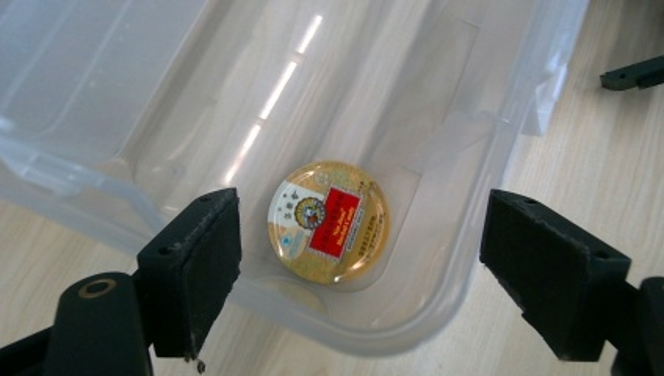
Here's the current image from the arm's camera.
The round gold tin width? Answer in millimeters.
68 mm
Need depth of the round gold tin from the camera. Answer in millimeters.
193 mm
